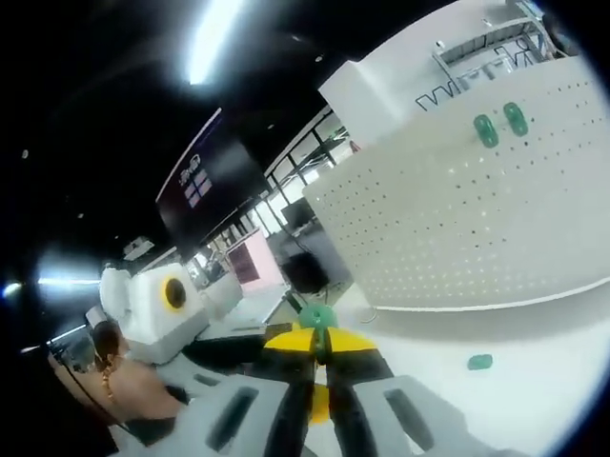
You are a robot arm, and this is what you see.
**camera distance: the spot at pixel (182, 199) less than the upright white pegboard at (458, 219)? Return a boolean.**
False

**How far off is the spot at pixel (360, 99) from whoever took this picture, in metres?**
2.23

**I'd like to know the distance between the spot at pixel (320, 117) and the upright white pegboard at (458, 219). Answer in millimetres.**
3955

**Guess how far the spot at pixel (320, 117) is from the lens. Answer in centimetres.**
350

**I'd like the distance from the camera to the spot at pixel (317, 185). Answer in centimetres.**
43

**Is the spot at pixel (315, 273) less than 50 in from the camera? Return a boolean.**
False

